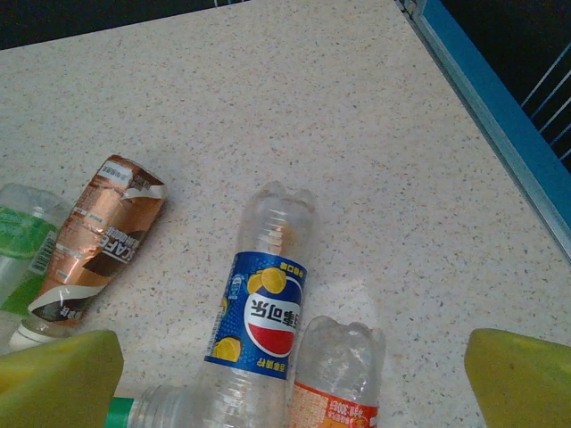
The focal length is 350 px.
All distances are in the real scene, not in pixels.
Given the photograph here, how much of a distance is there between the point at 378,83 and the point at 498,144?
14.1cm

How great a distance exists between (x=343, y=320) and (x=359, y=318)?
0.042 feet

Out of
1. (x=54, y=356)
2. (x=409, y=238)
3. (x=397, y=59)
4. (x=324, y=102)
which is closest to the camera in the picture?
(x=54, y=356)

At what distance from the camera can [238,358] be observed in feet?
0.709

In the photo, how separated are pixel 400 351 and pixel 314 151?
0.201 meters

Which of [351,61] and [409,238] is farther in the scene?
[351,61]

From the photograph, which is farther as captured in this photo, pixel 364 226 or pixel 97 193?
pixel 364 226

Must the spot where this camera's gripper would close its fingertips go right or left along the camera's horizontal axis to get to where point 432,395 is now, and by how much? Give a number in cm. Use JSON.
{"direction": "right", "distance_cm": 10.4}

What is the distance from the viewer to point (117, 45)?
44.4cm

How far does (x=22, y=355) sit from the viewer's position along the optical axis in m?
0.074

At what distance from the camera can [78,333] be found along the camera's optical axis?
0.284 meters

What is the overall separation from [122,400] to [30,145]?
12.01 inches

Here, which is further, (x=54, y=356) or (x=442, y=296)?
(x=442, y=296)

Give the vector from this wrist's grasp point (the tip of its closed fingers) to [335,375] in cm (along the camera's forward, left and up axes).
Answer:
(11.7, -2.8, -6.1)

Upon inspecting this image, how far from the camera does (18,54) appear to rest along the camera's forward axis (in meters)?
0.445

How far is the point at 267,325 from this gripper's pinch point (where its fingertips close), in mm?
138

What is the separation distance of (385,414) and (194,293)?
174 millimetres

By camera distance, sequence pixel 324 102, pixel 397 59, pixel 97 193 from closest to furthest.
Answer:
pixel 97 193 → pixel 324 102 → pixel 397 59

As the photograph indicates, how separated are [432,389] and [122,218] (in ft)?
0.881

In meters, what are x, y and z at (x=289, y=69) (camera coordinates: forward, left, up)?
(0.410, -0.003, 0.175)

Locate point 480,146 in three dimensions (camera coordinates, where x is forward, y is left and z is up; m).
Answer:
(0.347, -0.194, 0.071)

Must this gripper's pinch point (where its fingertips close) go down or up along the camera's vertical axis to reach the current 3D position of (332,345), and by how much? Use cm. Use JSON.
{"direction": "down", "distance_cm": 4.6}

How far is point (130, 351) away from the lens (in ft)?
0.903

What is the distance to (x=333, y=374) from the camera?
21.1cm

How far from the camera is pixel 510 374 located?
7.6 centimetres

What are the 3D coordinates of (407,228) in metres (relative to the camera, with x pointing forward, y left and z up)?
(0.312, -0.108, -0.010)

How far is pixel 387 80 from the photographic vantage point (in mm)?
395
